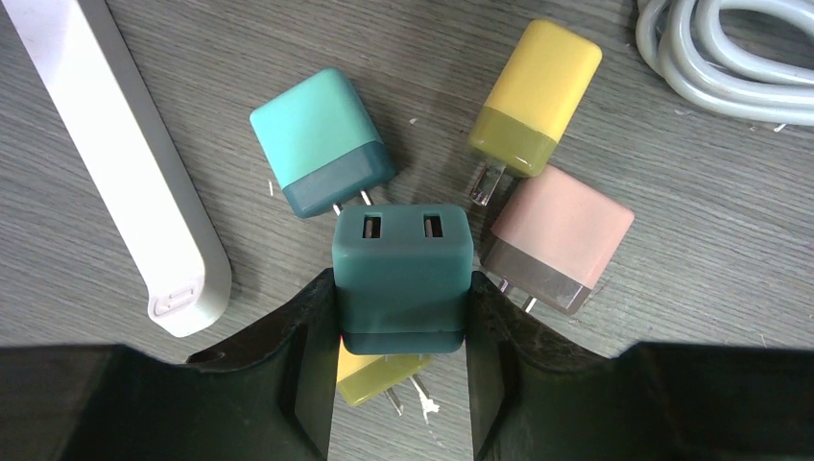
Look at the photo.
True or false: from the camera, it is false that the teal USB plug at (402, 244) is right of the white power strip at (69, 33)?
false
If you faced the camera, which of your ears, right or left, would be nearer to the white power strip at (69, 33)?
right
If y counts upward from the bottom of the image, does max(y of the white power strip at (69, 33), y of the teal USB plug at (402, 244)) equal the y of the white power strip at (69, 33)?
yes
